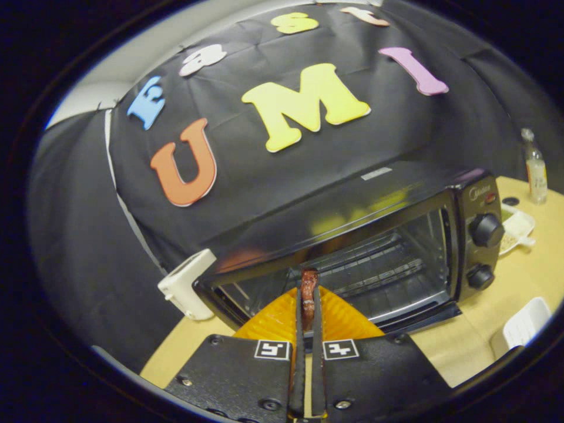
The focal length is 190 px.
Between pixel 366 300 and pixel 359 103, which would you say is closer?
pixel 366 300

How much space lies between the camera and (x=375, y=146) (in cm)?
48.1

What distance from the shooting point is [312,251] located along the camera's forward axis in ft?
0.47

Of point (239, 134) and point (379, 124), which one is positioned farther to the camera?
point (239, 134)

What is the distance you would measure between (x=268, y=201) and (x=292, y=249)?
0.45 meters

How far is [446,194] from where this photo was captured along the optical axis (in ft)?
0.35

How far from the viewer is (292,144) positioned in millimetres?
545

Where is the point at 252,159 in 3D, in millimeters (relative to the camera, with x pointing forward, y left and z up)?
(580, 96, 189)

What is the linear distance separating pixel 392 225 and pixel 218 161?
1.994 feet

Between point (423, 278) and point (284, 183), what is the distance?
470 mm

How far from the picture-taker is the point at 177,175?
651 mm

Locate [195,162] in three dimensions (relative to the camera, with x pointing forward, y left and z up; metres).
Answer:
(0.626, 0.326, 0.205)

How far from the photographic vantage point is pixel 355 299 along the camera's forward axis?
0.25 meters

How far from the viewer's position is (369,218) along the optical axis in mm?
131

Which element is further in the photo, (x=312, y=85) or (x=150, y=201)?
(x=150, y=201)

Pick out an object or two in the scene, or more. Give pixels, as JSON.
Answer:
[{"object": "clear bottle", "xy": [535, 167]}, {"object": "white container", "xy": [526, 321]}, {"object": "white tray", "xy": [516, 229]}, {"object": "black toaster oven", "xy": [351, 247]}, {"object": "orange ribbed plate", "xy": [339, 319]}, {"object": "tan table", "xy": [521, 276]}]

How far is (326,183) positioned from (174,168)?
0.58 meters

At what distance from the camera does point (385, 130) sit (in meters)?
0.46
